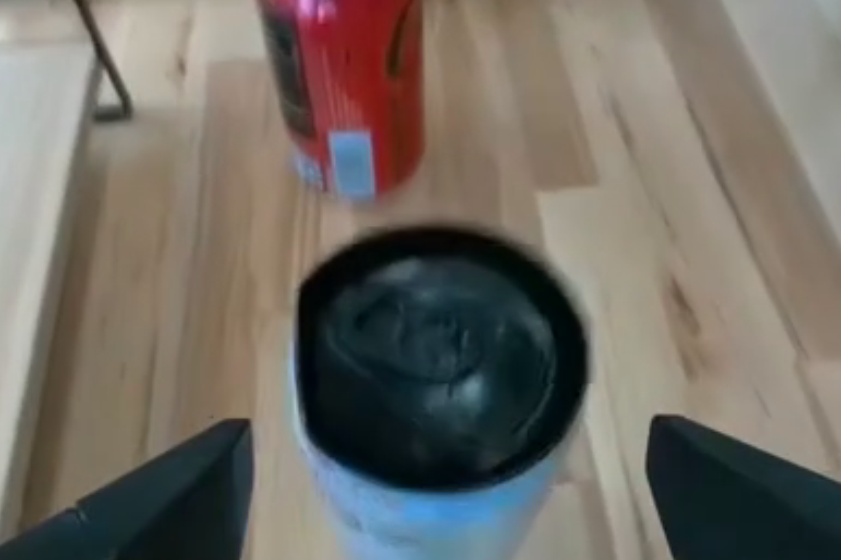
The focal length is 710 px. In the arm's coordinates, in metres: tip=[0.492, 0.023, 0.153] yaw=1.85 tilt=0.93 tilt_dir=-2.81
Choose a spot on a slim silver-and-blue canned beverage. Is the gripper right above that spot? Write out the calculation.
Slim silver-and-blue canned beverage: at (439, 347)
Where the gripper would land: (457, 473)
Offset right in the picture: about -0.003 m
Offset up in the picture: about 0.024 m
Picture right, in the arm's axes = (cos(yaw), sin(yaw)) = (cos(1.85), sin(1.85)) = (-0.276, 0.961)
Picture up, in the arm's axes = (-sin(yaw), cos(yaw)) = (-0.961, -0.276)
Move = offset right * picture right + offset up * picture up = -0.003 * (-0.276, 0.961) + 0.024 * (-0.961, -0.276) = (-0.022, -0.010) m
Goal = tip + move = (0.492, 0.023) + (-0.022, -0.010) = (0.470, 0.013) m
Length of the move = sqrt((-0.022)^2 + (-0.010)^2) = 0.024 m
Lined up (within 0.02 m)? 0.024 >= 0.02, so no
